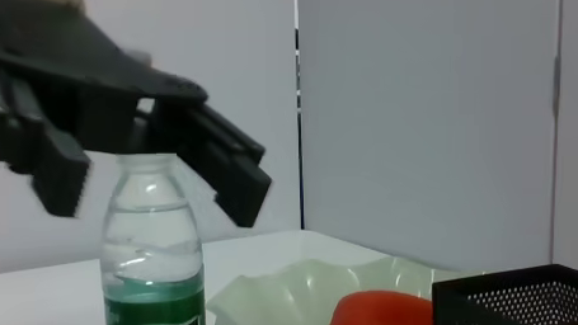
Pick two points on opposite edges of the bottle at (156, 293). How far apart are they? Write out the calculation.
Physical size ≈ 5.6 cm
Edge pixels: (104, 297), (203, 290)
Size in pixels = √((203 − 104)² + (297 − 290)²) = 99 px
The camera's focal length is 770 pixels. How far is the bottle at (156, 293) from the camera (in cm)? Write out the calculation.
Depth = focal length × physical size / size in pixels = 770 × 5.6 / 99 = 43.6 cm
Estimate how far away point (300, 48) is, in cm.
98.3
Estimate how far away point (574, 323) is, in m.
0.293
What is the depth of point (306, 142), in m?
1.000
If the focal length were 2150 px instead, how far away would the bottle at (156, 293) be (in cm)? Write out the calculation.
Depth = focal length × physical size / size in pixels = 2150 × 5.6 / 99 = 121.6 cm
